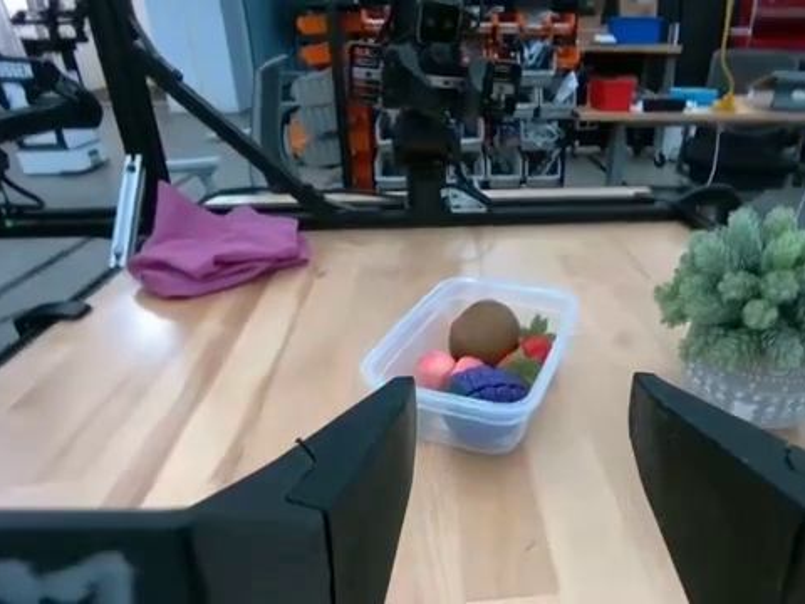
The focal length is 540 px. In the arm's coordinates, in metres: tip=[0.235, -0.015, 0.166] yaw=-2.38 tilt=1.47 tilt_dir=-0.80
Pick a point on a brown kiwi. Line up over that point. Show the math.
Brown kiwi: pixel (483, 334)
Going straight down, the gripper lands: below the image
Error right in the image ~ -0.004 m
Error up in the image ~ 0.273 m
Image right, in the arm's axes = (cos(yaw), sin(yaw)) = (cos(-2.38), sin(-2.38)) = (-0.724, -0.690)
Image up, in the arm's axes = (-sin(yaw), cos(yaw)) = (0.690, -0.724)
Move = error right * image right + error up * image up = -0.004 * (-0.724, -0.690) + 0.273 * (0.690, -0.724) = (0.191, -0.195) m
New position = tip + move = (0.235, -0.015) + (0.191, -0.195) = (0.426, -0.210) m
Length of the move = sqrt(0.191**2 + (-0.195)**2) = 0.273 m
Lined up to begin with (within 0.02 m)? 0.273 >= 0.02, so no
